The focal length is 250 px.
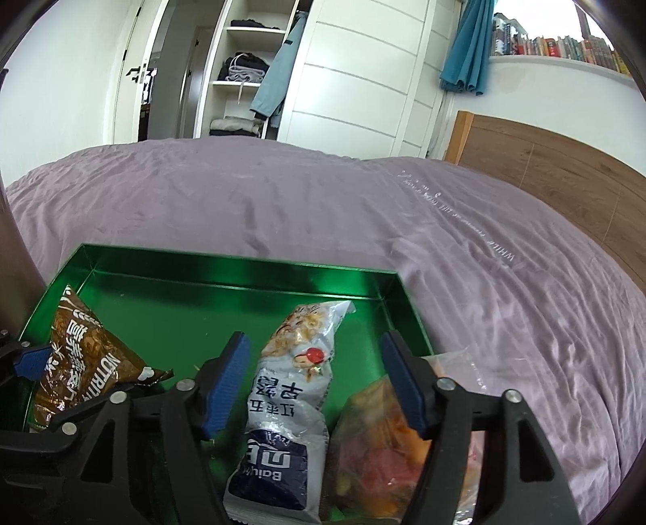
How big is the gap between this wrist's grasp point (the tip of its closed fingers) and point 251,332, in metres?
0.062

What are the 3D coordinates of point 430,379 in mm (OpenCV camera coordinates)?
(41, 38, 76)

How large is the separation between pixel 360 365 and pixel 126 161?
0.649 m

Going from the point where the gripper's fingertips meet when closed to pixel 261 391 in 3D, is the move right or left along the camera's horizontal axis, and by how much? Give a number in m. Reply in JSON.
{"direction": "left", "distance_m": 0.028}

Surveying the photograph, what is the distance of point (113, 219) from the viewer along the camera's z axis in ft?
0.740

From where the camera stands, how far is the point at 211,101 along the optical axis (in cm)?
106.8

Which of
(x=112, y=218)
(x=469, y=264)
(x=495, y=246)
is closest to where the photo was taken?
(x=112, y=218)

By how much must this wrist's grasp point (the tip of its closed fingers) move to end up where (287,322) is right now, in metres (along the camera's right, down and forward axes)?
(-0.018, -0.006, 0.018)

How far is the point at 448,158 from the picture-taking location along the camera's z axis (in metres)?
1.127

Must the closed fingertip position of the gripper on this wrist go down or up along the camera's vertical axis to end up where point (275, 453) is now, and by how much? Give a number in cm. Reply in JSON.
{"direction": "down", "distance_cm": 4.0}

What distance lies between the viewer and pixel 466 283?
249 millimetres

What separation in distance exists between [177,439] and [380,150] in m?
1.508

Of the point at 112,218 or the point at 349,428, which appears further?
the point at 112,218

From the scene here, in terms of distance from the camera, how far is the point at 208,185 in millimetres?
349

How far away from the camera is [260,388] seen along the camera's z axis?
0.112 metres

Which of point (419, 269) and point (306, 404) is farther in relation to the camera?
point (419, 269)

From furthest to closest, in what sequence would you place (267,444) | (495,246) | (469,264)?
(495,246) > (469,264) > (267,444)

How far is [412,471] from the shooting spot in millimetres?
61

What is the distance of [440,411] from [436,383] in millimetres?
11

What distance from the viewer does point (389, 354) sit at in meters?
0.100

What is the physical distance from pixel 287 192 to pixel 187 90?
10.502 ft

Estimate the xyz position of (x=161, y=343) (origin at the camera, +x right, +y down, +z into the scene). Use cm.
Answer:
(-10.6, 5.0, 14.2)

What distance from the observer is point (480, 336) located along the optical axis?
19.0 centimetres

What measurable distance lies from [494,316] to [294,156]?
647 millimetres

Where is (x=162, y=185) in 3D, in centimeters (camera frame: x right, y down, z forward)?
(-24.2, -13.4, 32.4)

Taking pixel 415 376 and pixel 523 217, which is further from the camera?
pixel 523 217

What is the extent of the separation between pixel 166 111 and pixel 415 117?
2810mm
